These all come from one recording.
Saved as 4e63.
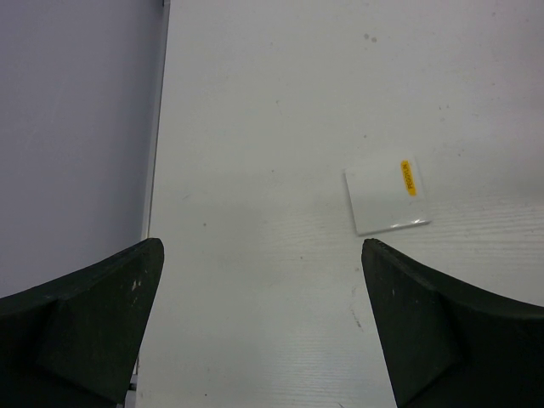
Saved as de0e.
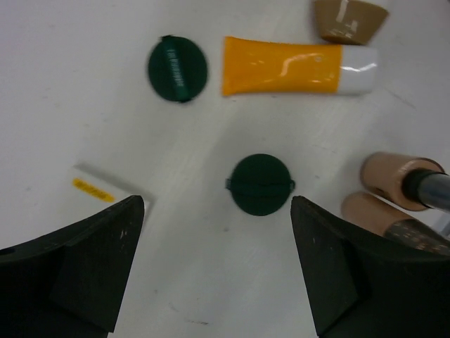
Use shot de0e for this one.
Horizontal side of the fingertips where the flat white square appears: left
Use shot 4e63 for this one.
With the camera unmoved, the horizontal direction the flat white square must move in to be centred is left.
